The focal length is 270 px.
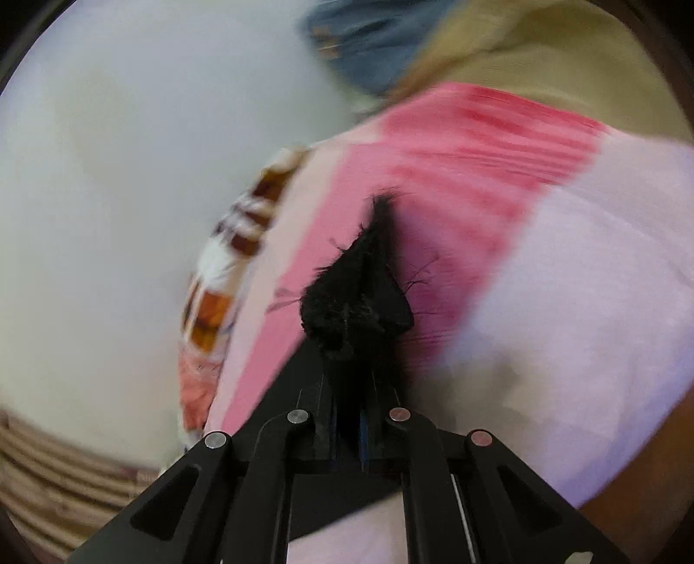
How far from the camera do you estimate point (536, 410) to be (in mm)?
100

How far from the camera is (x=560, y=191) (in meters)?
0.12

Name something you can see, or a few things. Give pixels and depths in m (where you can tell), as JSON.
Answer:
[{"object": "black pants", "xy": [359, 286]}, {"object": "bedspread", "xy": [564, 282], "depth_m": 0.105}]

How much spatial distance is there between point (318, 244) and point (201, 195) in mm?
431

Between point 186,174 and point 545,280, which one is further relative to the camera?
point 186,174

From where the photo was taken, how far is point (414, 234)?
0.655 ft

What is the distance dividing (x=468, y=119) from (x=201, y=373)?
28.55 inches

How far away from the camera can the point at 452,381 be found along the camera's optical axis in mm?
141

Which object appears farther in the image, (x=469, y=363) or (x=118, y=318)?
(x=118, y=318)

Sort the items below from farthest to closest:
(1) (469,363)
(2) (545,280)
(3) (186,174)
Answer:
1. (3) (186,174)
2. (1) (469,363)
3. (2) (545,280)

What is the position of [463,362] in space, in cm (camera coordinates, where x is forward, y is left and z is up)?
(13.9, -6.6, -3.8)

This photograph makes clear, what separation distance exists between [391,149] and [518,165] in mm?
160

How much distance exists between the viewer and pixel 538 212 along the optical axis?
12.4 centimetres

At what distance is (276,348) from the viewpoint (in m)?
0.33

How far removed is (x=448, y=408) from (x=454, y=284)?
0.08m

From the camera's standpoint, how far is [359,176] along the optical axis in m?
0.30

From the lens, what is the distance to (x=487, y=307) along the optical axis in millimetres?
137

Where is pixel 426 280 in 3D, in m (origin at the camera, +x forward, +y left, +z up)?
(0.179, -0.054, 0.011)
